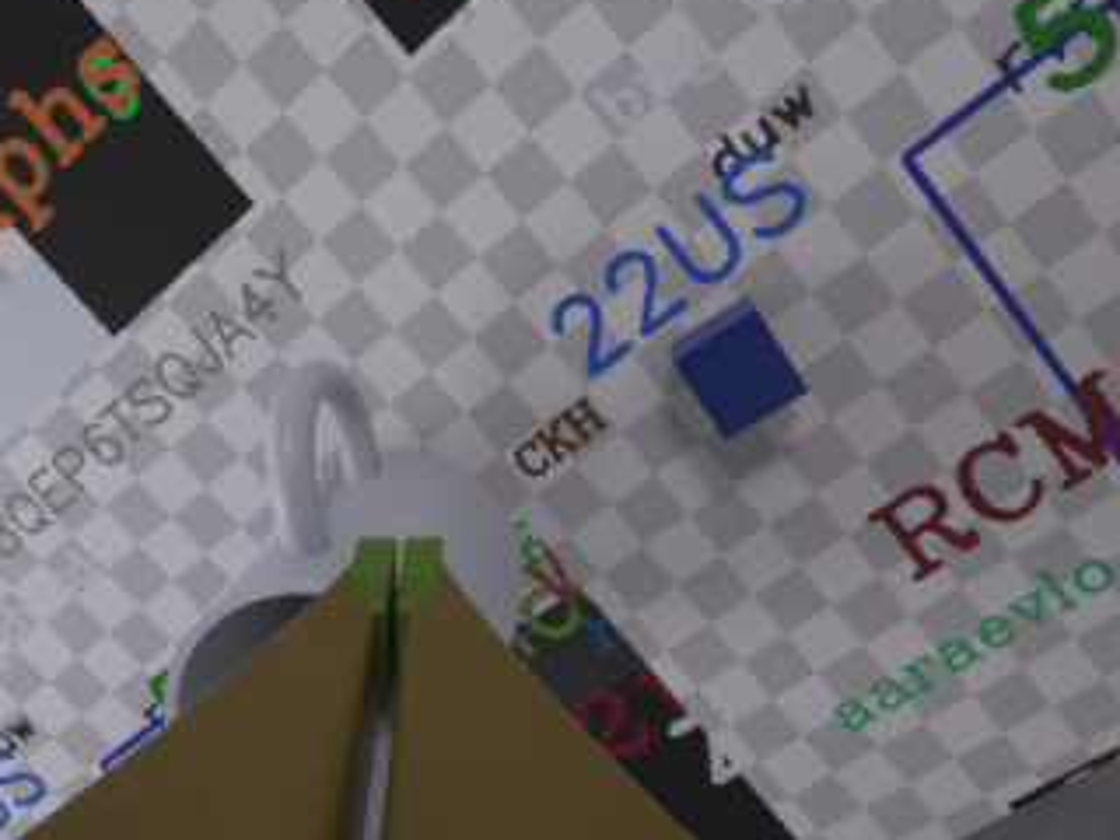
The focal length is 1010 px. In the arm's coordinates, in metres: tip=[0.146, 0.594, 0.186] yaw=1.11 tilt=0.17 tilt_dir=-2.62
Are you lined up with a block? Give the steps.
Block: at (736, 369)
Going straight down, the gripper lands at: (500, 380)
Offset right in the image ≈ 0.060 m
Offset up in the image ≈ 0.011 m
Image right, in the arm's axes = (cos(yaw), sin(yaw)) = (cos(1.11), sin(1.11)) = (0.445, 0.896)
Image up, in the arm's axes = (-sin(yaw), cos(yaw)) = (-0.896, 0.445)
Move = offset right * image right + offset up * image up = 0.060 * (0.445, 0.896) + 0.011 * (-0.896, 0.445) = (0.017, 0.059) m
New position = tip + move = (0.146, 0.594) + (0.017, 0.059) = (0.163, 0.653) m
Distance to move = sqrt(0.017^2 + 0.059^2) = 0.061 m
Lined up (within 0.02 m)? 0.061 >= 0.02, so no
